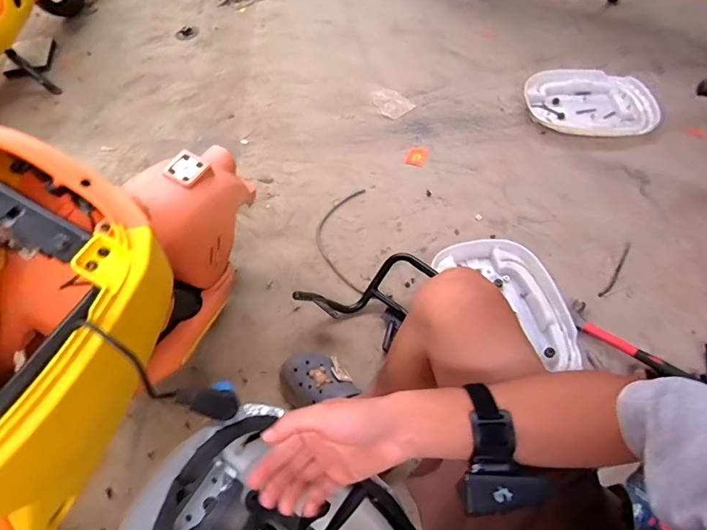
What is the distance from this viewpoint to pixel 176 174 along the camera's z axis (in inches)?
25.63

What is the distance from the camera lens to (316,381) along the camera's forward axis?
799mm

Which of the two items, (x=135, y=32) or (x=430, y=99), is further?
(x=135, y=32)

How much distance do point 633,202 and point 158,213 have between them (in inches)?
44.48

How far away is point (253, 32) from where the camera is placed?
157.1 centimetres

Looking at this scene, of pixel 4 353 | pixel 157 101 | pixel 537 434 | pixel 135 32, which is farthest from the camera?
pixel 135 32

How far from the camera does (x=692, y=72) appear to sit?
4.930ft

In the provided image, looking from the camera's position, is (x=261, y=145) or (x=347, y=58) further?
(x=347, y=58)

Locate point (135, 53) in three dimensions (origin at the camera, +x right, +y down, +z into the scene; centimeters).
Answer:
(-79.1, -76.8, 149.6)

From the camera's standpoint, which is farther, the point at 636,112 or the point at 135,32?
the point at 135,32

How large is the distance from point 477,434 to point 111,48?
1.775m

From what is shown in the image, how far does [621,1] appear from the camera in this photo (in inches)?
63.76

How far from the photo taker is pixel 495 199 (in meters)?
1.131

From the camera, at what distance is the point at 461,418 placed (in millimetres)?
384

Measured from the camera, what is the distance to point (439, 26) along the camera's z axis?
1.545 meters

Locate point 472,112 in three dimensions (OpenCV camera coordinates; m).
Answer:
(0.356, -0.460, 1.302)

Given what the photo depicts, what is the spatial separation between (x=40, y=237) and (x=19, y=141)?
0.098 m

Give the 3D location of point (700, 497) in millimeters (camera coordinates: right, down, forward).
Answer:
(223, 150, 288)

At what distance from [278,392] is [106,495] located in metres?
0.357

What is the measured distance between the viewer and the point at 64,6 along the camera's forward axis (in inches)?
62.80

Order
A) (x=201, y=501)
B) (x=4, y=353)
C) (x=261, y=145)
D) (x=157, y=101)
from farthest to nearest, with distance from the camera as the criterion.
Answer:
1. (x=157, y=101)
2. (x=261, y=145)
3. (x=4, y=353)
4. (x=201, y=501)

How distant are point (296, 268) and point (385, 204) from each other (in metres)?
0.290

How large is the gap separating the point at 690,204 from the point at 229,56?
5.012 feet
